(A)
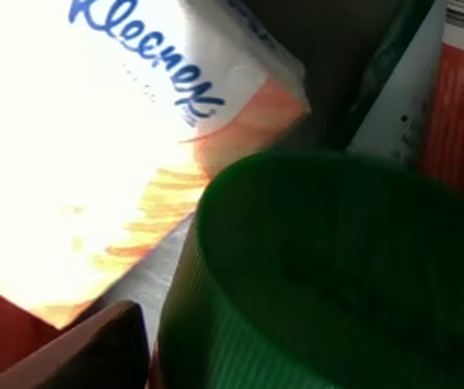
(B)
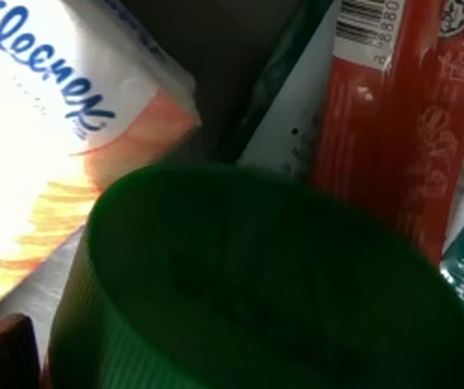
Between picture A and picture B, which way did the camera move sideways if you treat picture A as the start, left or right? right
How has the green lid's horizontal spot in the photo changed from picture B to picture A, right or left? right
